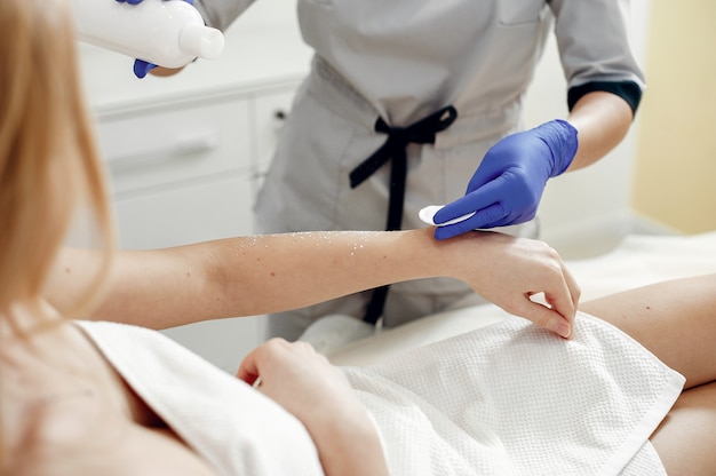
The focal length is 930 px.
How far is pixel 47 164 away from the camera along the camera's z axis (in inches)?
27.4

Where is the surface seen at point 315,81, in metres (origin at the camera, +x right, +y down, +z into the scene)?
(-0.07, -0.27, 1.62)

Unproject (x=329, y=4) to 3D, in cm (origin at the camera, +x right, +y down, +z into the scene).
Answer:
(-4, -36, 145)

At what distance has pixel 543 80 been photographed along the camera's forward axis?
9.52 ft

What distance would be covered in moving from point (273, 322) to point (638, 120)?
1.92m

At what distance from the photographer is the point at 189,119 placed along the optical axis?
2252mm

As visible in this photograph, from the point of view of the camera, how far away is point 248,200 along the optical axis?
2439 mm

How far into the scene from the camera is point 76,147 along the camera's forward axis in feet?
2.33

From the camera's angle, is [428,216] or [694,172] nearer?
[428,216]

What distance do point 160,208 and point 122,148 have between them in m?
0.20

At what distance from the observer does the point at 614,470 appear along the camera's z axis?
3.70 feet

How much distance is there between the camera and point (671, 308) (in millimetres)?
1302

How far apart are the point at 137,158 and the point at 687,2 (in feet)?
5.82

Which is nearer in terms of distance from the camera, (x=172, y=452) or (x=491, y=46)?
(x=172, y=452)

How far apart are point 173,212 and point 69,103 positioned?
64.5 inches

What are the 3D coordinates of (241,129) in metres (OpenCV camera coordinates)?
(-0.29, -0.27, 2.34)

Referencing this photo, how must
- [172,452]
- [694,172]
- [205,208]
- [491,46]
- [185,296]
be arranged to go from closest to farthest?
[172,452] → [185,296] → [491,46] → [205,208] → [694,172]

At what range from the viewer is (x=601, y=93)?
149 centimetres

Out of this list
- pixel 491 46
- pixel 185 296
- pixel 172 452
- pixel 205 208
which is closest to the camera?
pixel 172 452

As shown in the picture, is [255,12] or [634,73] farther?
[255,12]

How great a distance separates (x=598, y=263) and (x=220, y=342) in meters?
1.03

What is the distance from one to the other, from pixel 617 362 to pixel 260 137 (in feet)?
4.45

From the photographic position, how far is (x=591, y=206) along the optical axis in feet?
10.6
